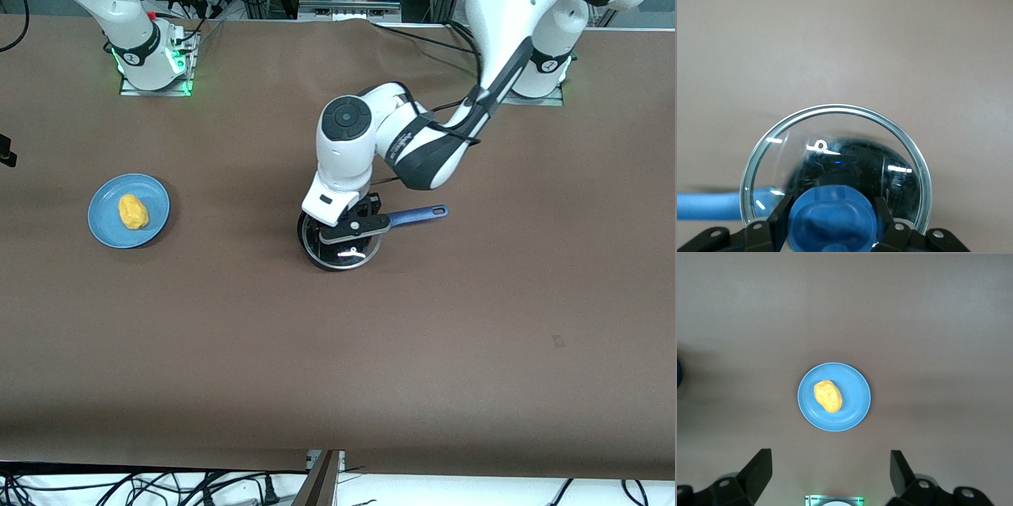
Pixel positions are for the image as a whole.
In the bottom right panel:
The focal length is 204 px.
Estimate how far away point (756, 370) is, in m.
0.562
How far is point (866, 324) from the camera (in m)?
0.524
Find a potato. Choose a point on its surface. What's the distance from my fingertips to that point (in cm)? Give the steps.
Where the fingertips would meet: pixel (832, 455), depth ≈ 16.4 cm
Potato: pixel (828, 396), depth ≈ 51.4 cm
Forward = object depth - fingertip depth = 51.4 - 16.4 = 35.0 cm
Right of the fingertips ≈ -3.4 cm
Down from the fingertips ≈ -2.0 cm
Total distance = sqrt(forward^2 + right^2 + down^2) = sqrt(35.0^2 + (-3.4)^2 + (-2.0)^2) = 35.2 cm
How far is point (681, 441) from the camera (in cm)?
62.2
